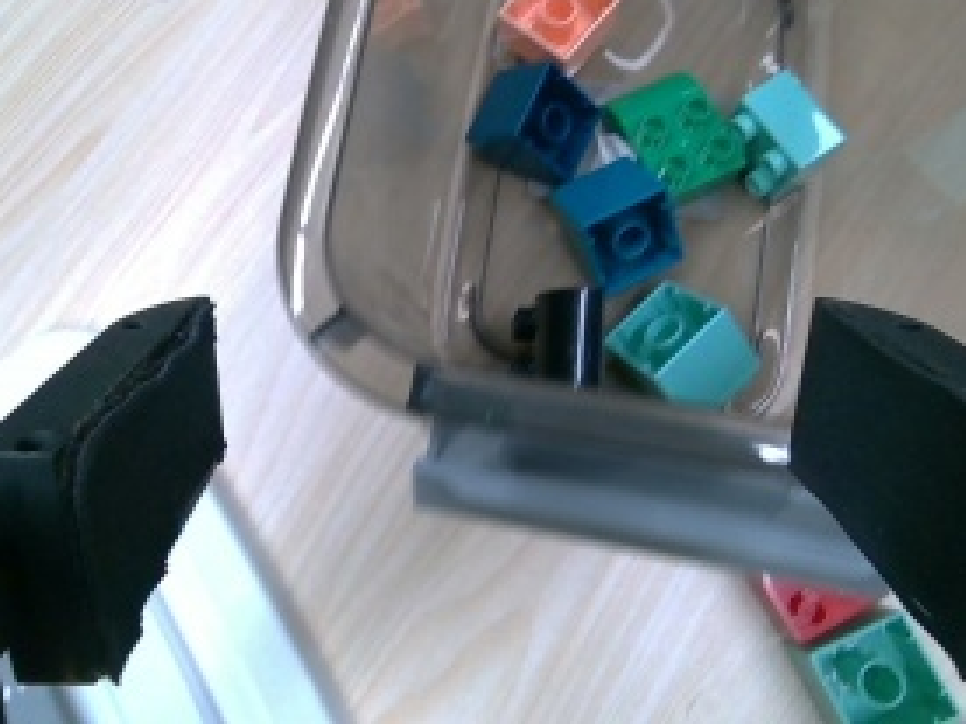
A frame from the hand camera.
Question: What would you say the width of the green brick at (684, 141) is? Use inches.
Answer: Roughly 1.7 in

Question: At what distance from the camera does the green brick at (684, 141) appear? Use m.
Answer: Roughly 0.264 m

